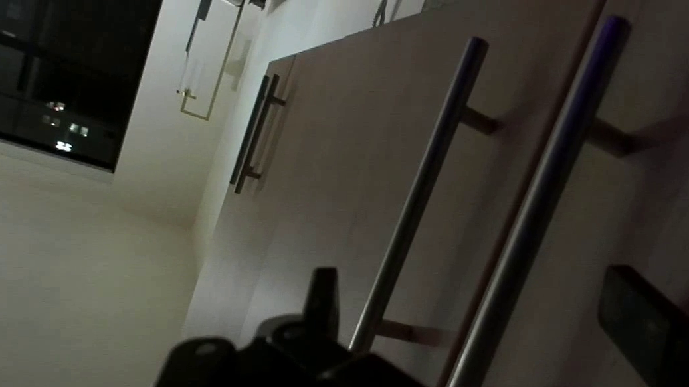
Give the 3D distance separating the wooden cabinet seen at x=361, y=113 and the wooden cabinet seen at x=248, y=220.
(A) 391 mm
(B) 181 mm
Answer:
A
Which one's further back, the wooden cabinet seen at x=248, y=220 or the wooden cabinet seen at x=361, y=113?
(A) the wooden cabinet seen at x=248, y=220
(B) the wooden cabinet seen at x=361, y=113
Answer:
A
